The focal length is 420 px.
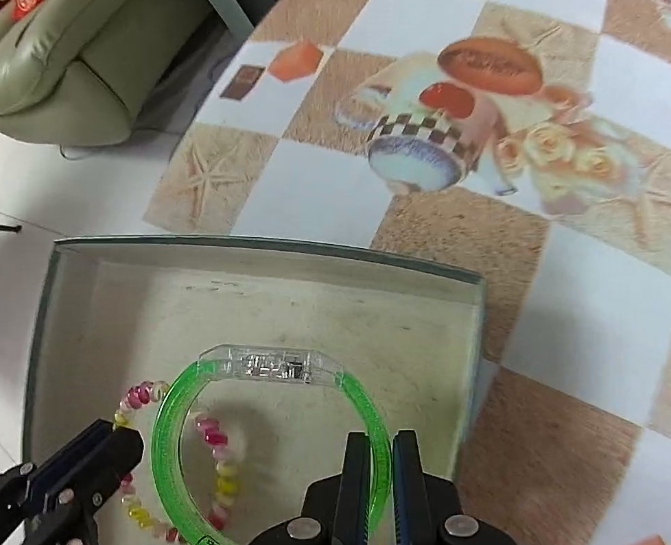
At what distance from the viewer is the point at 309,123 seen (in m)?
0.205

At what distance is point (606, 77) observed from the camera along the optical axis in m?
0.166

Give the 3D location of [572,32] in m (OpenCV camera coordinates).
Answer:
(0.122, -0.139, 0.178)

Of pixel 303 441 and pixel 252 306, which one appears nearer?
pixel 303 441

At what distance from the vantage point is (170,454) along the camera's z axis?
0.407 ft

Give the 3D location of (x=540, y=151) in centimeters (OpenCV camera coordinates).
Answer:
(8.8, -5.7, 16.7)

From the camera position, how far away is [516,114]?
17.5 centimetres

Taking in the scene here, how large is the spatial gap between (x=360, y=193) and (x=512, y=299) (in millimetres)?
80

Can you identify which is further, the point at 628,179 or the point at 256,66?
the point at 256,66

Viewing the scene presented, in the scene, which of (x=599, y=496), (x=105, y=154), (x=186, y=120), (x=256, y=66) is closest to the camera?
(x=599, y=496)

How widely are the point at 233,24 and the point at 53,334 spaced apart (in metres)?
0.917

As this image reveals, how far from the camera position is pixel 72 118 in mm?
772

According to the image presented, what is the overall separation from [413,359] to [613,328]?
8.2cm

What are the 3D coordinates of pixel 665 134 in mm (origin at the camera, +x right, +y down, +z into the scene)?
(154, -76, 151)

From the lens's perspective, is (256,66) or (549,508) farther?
(256,66)

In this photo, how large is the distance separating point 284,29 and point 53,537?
27.8cm

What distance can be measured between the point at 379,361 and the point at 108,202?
1133 mm

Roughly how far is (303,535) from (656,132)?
0.216 metres

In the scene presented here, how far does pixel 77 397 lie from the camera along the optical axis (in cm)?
20.4

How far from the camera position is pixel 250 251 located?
0.160 meters

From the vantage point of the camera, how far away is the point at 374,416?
12.4cm

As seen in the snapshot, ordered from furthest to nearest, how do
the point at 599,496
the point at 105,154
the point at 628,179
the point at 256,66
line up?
the point at 105,154, the point at 256,66, the point at 628,179, the point at 599,496

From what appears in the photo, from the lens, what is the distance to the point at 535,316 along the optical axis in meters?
0.150
